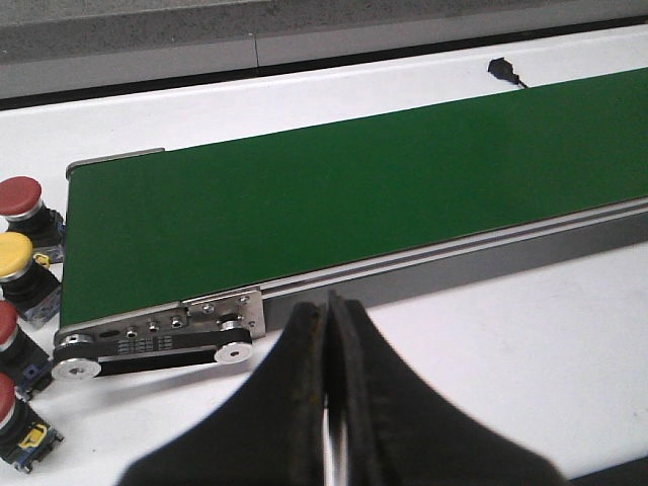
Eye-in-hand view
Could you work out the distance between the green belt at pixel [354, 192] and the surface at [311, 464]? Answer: 33.1 centimetres.
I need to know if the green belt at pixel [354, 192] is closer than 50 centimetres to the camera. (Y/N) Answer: Y.
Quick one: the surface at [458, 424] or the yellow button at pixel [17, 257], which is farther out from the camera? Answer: The yellow button at pixel [17, 257].
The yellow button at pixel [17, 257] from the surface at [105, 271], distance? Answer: 6.3 centimetres.
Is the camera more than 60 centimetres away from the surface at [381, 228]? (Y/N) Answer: N.
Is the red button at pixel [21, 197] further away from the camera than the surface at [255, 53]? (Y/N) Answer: N.
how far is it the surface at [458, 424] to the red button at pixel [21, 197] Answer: 40.0 centimetres.
